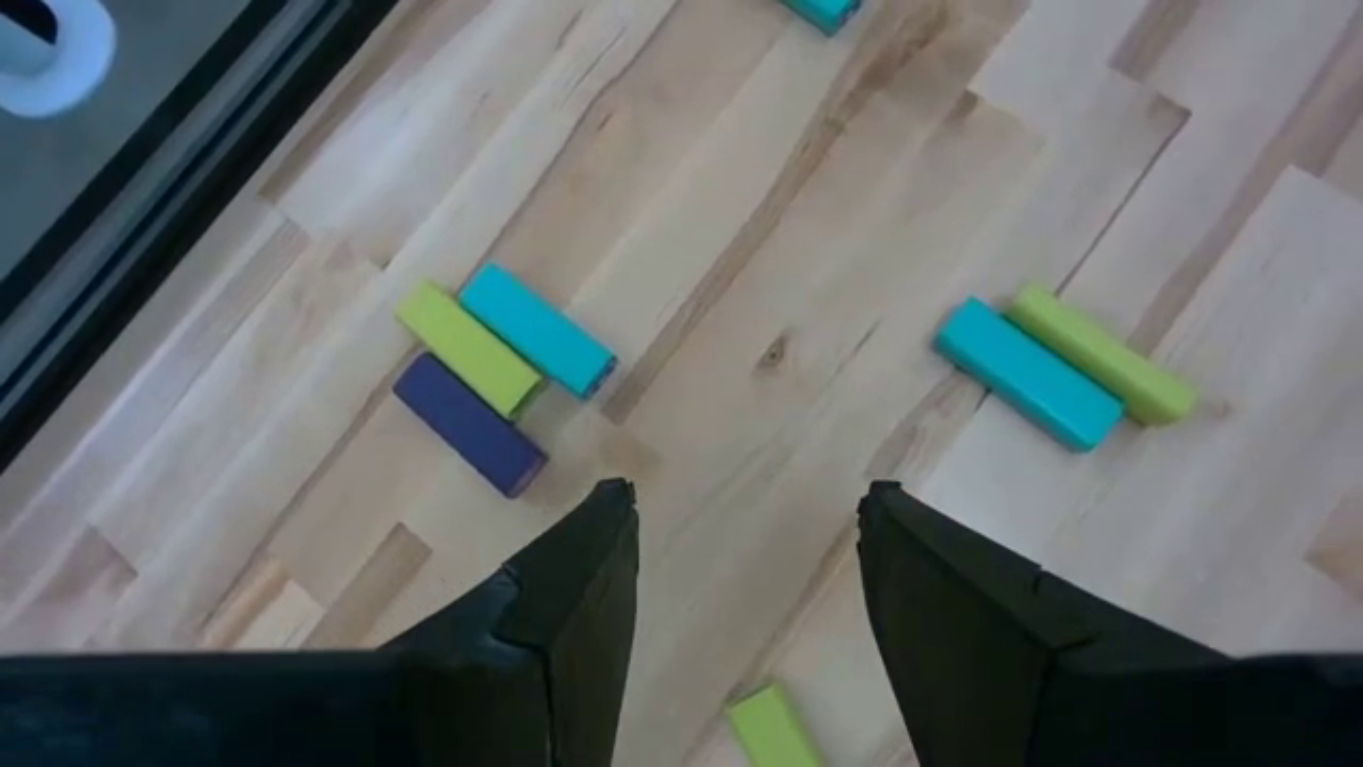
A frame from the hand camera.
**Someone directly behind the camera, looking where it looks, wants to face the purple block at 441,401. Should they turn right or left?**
left

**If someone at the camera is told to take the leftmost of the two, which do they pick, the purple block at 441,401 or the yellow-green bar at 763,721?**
the purple block

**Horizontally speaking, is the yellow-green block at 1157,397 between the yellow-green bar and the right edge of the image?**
yes

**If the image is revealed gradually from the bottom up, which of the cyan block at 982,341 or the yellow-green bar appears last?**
the cyan block

